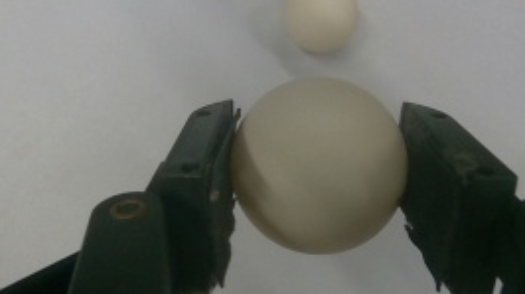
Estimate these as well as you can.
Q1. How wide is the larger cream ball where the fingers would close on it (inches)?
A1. roughly 1.4 inches

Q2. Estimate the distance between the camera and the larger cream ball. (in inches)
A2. roughly 3.4 inches

